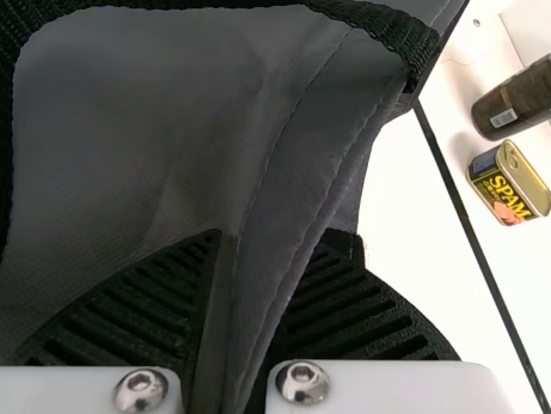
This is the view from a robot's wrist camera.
With the gripper opened to 4 cm, will the can fit between the fingers?
=> no
What is the maximum extent of the can?
=> 10 cm
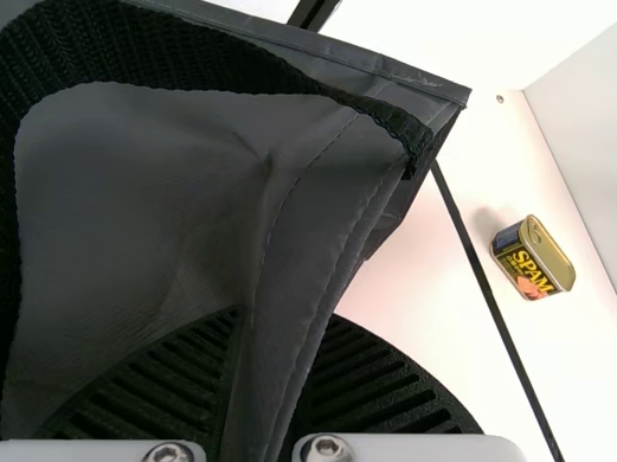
With the gripper opened to 3 cm, will the tin fit between the fingers?
=> no
What is the maximum extent of the tin?
=> 10 cm
